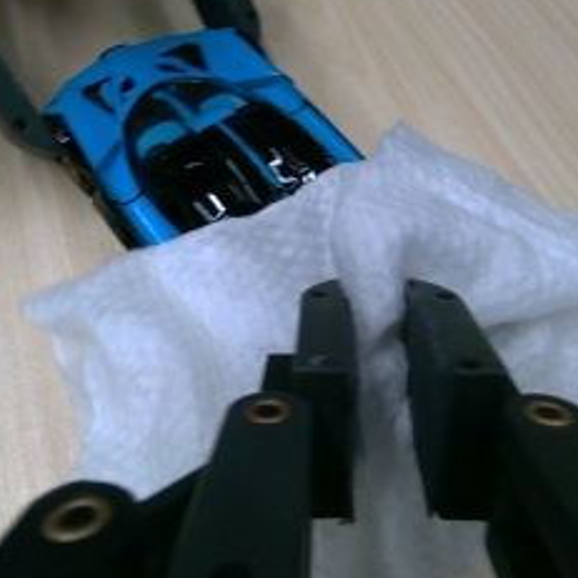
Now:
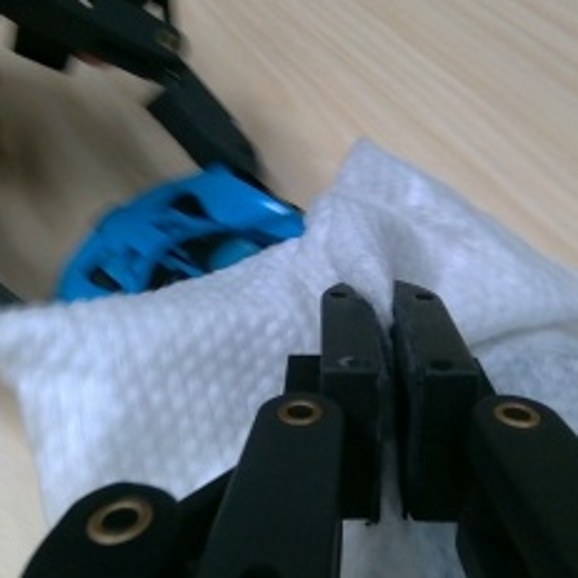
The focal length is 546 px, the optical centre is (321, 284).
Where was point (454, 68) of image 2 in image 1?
[479, 12]
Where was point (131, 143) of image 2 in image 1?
[158, 0]
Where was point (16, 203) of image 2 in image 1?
[36, 24]
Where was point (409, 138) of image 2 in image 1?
[417, 61]
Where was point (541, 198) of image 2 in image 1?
[521, 143]
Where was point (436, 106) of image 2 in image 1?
[452, 40]
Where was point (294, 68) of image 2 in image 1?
out of view
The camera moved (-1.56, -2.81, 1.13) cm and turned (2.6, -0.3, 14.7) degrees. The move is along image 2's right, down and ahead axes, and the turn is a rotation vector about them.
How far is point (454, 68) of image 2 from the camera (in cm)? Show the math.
Match in image 1: (479, 12)
Lens distortion: small
Corrected for the turn = (479, 12) rotated by (-2.6, 0.3, -14.7) degrees = (409, 11)
Disparity in y = 11 - 68 = -57 px
Pixels from centre = 11 - 284 = -273 px
Depth = (focal length * move down - pixels from centre * move ahead) / disparity = (546 * (-2.81) - (-273) * 1.13) / (-57) = (-1534.26 - (-308.49)) / (-57) = -1225.77 / (-57) = 21.5 cm
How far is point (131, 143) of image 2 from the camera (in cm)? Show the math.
Match in image 1: (158, 0)
Lens distortion: small
Corrected for the turn = (158, 0) rotated by (-2.6, 0.3, -14.7) degrees = (102, 80)
Disparity in y = 80 - 143 = -63 px
Pixels from centre = 80 - 284 = -204 px
Depth = (focal length * move down - pixels from centre * move ahead) / disparity = (546 * (-2.81) - (-204) * 1.13) / (-63) = (-1534.26 - (-230.52)) / (-63) = -1303.74 / (-63) = 20.7 cm
